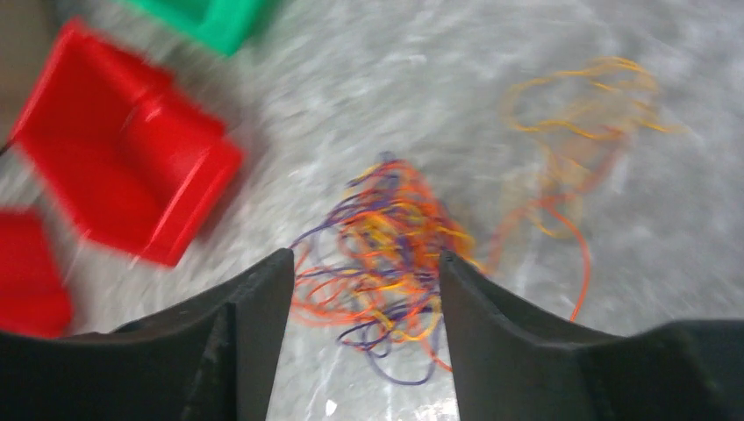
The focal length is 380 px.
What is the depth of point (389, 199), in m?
0.267
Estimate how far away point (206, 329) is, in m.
0.074
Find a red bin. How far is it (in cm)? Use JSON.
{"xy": [135, 157], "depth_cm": 37.4}
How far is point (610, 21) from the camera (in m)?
0.230
